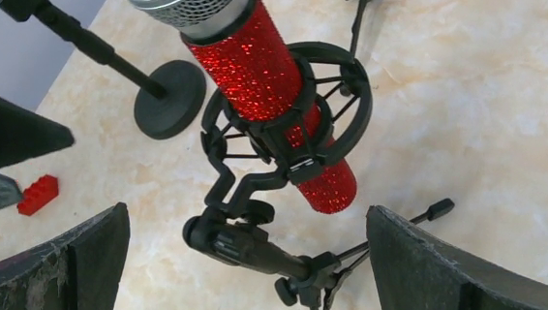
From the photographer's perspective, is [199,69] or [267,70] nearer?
[267,70]

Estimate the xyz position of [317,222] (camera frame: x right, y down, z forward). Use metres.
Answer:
(0.039, 0.062, 0.387)

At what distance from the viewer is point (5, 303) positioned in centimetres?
7.2

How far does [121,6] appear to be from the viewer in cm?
69.4

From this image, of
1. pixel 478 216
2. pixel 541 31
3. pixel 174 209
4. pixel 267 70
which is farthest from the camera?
pixel 174 209

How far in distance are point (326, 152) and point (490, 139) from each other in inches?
7.98

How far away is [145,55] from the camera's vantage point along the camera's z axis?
0.609 m

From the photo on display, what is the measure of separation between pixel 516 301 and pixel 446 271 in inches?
0.79

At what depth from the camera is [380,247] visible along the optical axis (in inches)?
5.22

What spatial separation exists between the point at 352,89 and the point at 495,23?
0.752ft

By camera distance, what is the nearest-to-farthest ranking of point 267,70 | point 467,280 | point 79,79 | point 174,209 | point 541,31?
point 467,280, point 267,70, point 541,31, point 174,209, point 79,79

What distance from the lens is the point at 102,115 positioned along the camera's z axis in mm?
606

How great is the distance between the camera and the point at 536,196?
0.313m

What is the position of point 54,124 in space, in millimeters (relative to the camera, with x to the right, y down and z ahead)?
(-152, -21, 284)

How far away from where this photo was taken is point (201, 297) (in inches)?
16.32

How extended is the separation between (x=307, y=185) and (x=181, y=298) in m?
0.222

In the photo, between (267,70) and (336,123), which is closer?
(267,70)

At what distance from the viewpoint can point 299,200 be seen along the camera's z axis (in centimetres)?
40.5

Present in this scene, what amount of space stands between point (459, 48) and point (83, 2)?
660 mm

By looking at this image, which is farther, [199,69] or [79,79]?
[79,79]

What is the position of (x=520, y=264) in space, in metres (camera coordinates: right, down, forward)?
(0.175, 0.078, 0.302)

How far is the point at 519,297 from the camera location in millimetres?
73

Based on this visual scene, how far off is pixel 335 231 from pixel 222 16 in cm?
25.6
